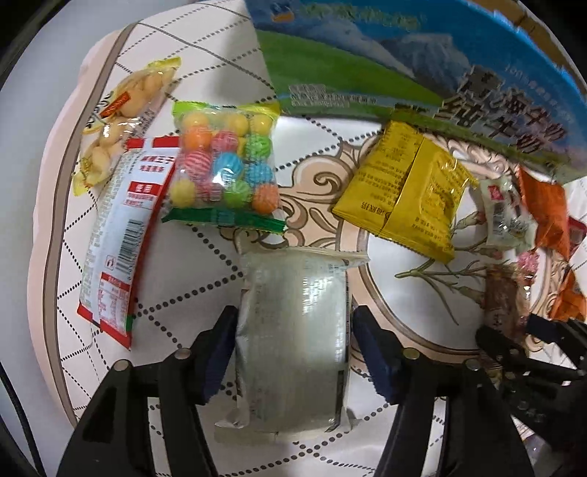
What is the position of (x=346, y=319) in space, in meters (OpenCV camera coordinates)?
(0.022, 0.030, 0.093)

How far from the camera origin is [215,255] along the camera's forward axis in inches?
4.78

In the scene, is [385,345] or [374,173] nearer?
[385,345]

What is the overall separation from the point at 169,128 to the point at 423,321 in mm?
220

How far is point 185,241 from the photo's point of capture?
12.0 cm

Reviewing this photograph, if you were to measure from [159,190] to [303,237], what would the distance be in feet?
0.30

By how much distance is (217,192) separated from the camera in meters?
0.12

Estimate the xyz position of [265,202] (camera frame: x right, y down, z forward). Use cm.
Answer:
(-1.7, -2.6, 12.5)

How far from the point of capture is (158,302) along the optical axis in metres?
0.11

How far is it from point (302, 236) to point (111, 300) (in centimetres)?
12.6

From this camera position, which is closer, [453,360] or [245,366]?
[245,366]

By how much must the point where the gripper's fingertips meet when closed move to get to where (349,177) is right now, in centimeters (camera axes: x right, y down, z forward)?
(3.6, -8.2, 1.2)

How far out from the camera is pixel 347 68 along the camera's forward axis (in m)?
0.09

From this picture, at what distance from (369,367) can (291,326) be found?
0.04 m

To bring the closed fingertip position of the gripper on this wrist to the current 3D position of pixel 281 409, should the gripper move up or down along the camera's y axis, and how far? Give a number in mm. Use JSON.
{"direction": "down", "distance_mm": 32}

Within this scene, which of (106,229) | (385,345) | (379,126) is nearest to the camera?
(385,345)

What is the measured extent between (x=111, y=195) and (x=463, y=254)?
0.25m

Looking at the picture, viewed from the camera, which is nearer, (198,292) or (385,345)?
(385,345)

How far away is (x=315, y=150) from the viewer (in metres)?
0.14

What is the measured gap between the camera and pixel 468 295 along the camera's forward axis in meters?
0.13

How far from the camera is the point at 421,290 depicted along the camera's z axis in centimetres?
12.8

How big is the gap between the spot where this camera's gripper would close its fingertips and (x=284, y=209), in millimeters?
59

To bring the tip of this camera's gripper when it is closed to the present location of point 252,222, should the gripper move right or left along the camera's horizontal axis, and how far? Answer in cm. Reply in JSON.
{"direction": "left", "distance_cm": 2.4}

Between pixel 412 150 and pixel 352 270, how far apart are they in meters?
0.09

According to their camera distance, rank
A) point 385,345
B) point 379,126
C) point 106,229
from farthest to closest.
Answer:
point 379,126, point 106,229, point 385,345

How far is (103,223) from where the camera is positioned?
0.364 ft

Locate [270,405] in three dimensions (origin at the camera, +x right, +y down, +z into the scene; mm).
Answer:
(-10, 65, 78)
